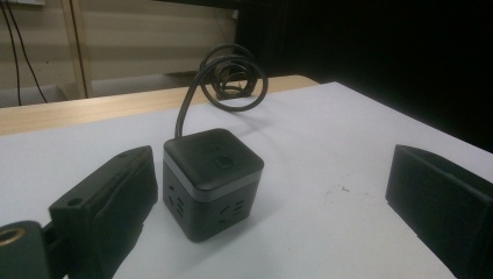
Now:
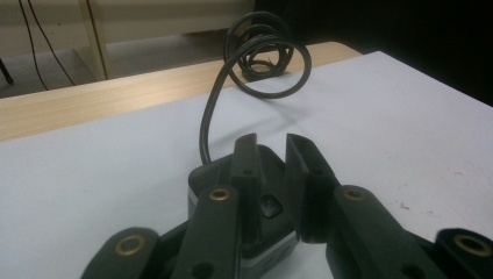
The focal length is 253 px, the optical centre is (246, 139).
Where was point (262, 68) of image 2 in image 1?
[232, 91]
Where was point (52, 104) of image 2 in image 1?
[46, 113]
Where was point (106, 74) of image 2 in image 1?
hidden
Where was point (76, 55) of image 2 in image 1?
[60, 92]
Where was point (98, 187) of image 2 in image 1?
[86, 169]
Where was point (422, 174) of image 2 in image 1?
[362, 168]
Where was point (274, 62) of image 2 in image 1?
[243, 86]
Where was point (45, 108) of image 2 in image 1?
[40, 116]
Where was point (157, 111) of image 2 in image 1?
[140, 117]
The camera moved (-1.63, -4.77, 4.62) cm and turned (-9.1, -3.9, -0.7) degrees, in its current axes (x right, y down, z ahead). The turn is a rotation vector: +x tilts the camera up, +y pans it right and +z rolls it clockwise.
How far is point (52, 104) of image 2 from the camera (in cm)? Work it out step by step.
Match in image 1: (46, 113)
Lens distortion: small
Corrected for the turn = (46, 113) rotated by (9.1, 3.9, 0.7) degrees = (68, 71)
Shift in y = 71 − 104 = -33 px
Pixels from centre = 71 − 139 = -68 px
Depth = (focal length × move down − pixels from centre × move ahead) / shift = (253 × (-4.77) − (-68) × 4.62) / (-33) = (-1206.81 − (-314.16)) / (-33) = -892.65 / (-33) = 27.1 cm
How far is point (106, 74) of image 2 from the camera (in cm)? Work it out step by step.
Match in image 1: hidden, so can't triangulate
Depth ≈ 132.5 cm
